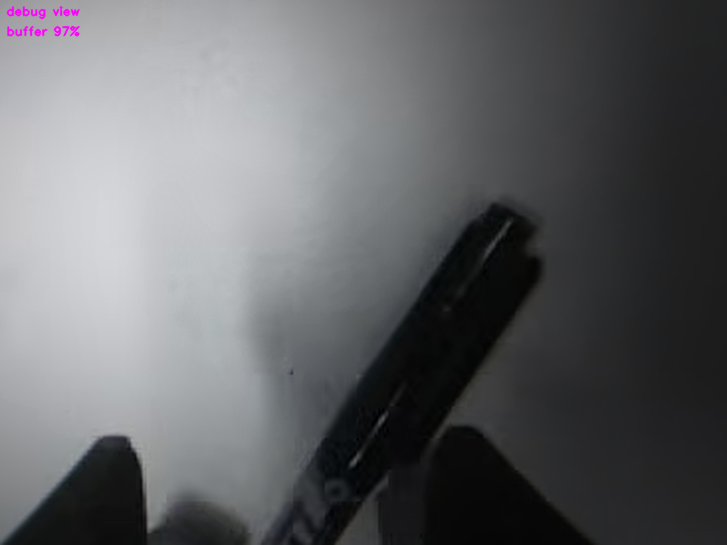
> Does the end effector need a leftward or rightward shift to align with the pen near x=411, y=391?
right
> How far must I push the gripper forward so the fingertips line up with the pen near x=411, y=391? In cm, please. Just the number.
3.2
